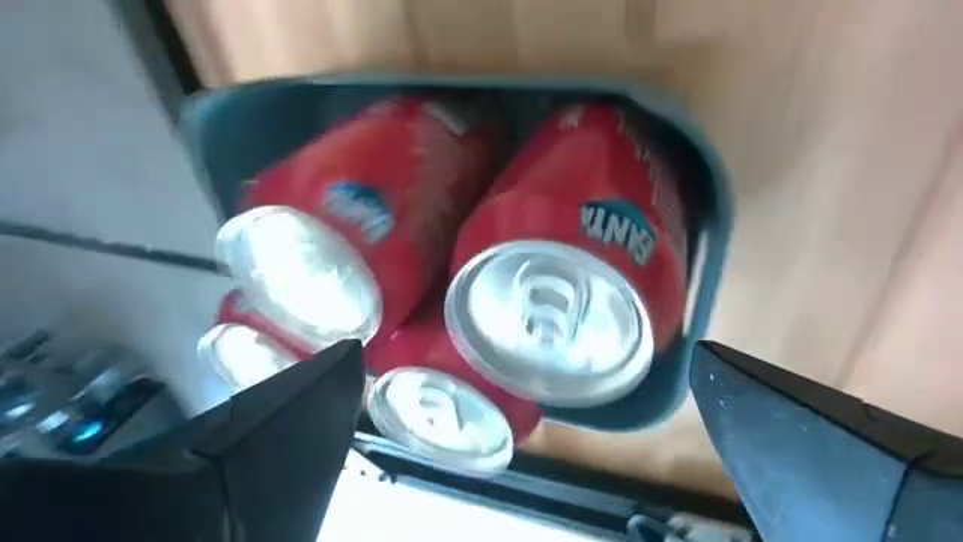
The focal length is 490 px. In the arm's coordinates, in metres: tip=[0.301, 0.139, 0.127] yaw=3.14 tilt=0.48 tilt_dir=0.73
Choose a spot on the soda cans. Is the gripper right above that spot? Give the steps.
Soda cans: pixel (549, 325)
Spot straight below the gripper: (554, 305)
Error right in the image ≈ -0.001 m
Error up in the image ≈ -0.007 m
Image right, in the arm's axes = (cos(yaw), sin(yaw)) = (cos(3.14), sin(3.14)) = (-1.000, 0.002)
Image up, in the arm's axes = (-sin(yaw), cos(yaw)) = (-0.002, -1.000)
Move = error right · image right + error up · image up = -0.001 · (-1.000, 0.002) + (-0.007) · (-0.002, -1.000) = (0.001, 0.007) m
Target = tip + move = (0.301, 0.139) + (0.001, 0.007) = (0.302, 0.146) m
Length of the move = √(0.001² + 0.007²) = 0.007 m
Lined up (within 0.02 m)? 0.007 < 0.02, so yes
